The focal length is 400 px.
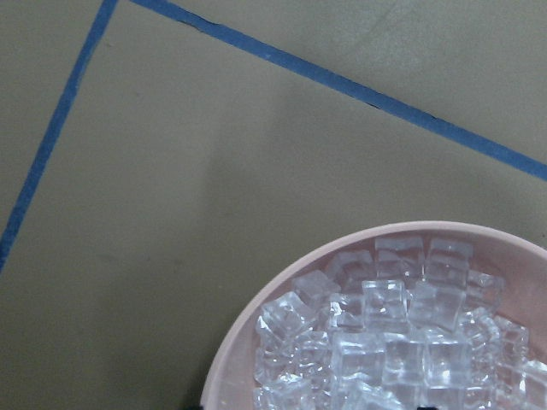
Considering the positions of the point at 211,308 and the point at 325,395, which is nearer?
the point at 325,395

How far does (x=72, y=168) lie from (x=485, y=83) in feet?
0.941

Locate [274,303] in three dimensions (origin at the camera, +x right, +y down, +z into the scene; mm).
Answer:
(0, 55, 217)

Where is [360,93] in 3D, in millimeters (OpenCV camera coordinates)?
(58, -74, 265)

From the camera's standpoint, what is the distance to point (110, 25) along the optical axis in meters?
0.269

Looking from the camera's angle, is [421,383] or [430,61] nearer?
[421,383]

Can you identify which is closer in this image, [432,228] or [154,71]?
[432,228]

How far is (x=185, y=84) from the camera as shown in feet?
0.883

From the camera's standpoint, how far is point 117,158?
0.272 metres

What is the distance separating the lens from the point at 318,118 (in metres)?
0.267

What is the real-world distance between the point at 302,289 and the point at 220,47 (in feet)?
0.554

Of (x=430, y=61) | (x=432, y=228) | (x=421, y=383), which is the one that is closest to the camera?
(x=432, y=228)

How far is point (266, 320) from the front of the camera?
216mm

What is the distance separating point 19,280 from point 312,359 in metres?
0.211

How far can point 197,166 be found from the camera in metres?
0.271

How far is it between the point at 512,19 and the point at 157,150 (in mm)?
254

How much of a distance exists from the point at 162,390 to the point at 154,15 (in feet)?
0.849

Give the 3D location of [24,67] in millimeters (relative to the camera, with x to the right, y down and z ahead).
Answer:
(-173, -95, 272)

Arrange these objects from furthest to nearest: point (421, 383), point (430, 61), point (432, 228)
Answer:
point (430, 61) → point (421, 383) → point (432, 228)

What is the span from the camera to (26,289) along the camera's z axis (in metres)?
0.278

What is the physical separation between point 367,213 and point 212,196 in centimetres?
10.7

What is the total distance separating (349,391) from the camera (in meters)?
0.212

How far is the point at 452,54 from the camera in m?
0.263
